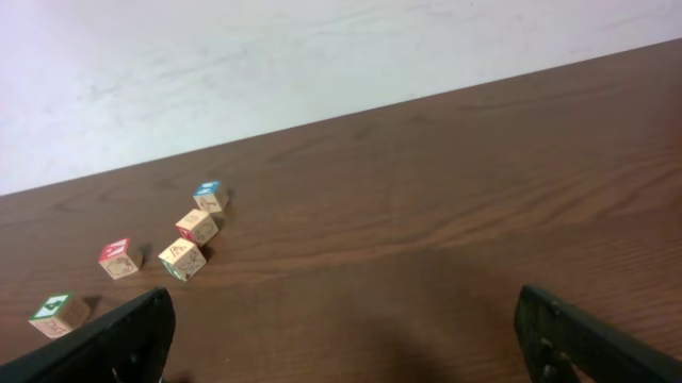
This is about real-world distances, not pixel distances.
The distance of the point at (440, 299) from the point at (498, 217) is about 11 cm.
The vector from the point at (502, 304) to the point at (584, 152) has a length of 23 cm.
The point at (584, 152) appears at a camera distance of 38 cm.
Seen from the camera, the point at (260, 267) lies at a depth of 35 cm.
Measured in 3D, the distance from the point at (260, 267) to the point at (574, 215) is 30 cm.
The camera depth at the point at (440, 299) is 27 cm.
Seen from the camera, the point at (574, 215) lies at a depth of 31 cm.
